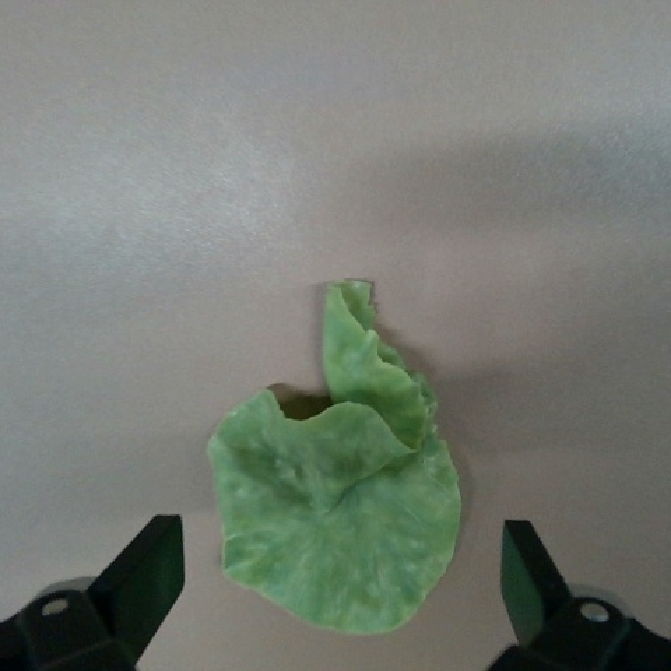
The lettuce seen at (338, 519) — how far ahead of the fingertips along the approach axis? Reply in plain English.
Looking down the gripper's axis, the fingertips are behind the lettuce seen at (338, 519) by 2.5 inches.
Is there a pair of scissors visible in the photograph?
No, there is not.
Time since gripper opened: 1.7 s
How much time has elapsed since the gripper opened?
The gripper opened 1.7 s ago.
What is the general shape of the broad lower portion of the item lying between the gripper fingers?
Roughly rounded
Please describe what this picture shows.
A green, leaf-like item resembling lettuce lies on a plain greyish-beige surface, with two dark gripper fingers visible at the lower corners.
